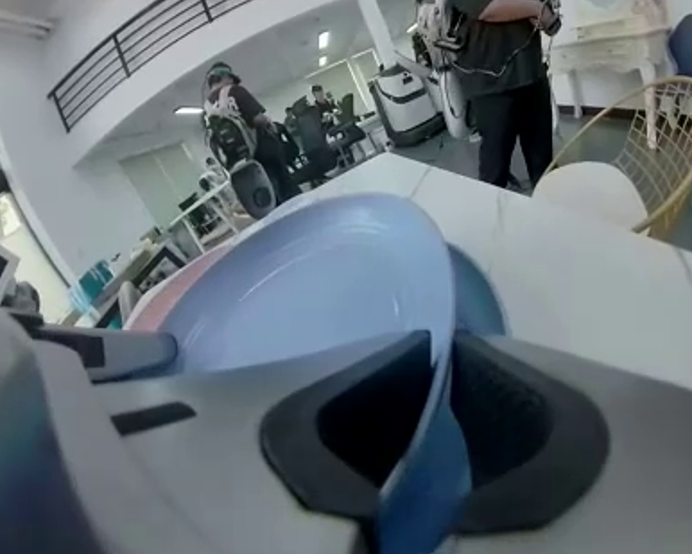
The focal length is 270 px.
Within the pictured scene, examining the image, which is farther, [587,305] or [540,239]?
[540,239]

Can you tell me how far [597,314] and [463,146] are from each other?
2.781 m

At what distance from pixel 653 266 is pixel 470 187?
8.69 inches

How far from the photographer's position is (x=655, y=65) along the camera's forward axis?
513mm

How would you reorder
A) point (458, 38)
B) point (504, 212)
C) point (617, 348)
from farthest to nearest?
point (458, 38), point (504, 212), point (617, 348)

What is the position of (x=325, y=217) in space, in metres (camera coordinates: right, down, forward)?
(-0.014, -0.038, 0.180)

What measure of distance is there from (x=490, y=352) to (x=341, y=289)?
100 millimetres

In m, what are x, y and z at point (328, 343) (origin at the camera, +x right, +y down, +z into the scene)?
(-0.010, 0.037, 0.159)

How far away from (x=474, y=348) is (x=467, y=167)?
2.328m

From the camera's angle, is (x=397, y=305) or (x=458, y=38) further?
(x=458, y=38)

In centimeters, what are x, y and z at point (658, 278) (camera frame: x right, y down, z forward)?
(18.3, 1.7, 9.6)

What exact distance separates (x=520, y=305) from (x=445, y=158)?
2.616 m

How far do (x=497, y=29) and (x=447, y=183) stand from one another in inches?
38.62

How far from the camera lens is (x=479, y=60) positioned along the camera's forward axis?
772mm

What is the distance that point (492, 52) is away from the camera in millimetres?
721

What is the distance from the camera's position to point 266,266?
7.80 inches

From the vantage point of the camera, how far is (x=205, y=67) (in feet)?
10.632

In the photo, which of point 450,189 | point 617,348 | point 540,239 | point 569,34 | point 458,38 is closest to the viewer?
point 617,348

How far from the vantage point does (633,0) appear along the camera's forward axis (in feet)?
1.349

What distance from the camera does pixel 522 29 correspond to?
2.001 ft

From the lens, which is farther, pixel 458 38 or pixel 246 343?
pixel 458 38

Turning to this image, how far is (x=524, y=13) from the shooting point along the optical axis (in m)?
0.533

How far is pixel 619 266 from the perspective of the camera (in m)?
0.120
